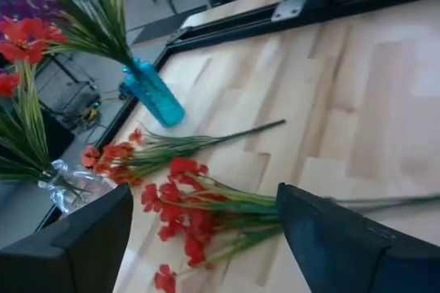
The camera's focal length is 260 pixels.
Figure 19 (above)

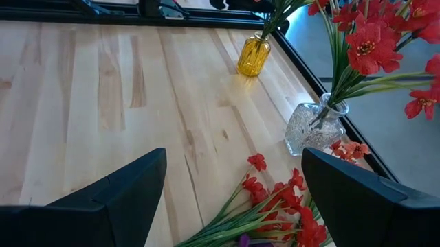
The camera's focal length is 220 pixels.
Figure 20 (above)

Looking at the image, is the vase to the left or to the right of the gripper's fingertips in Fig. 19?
left
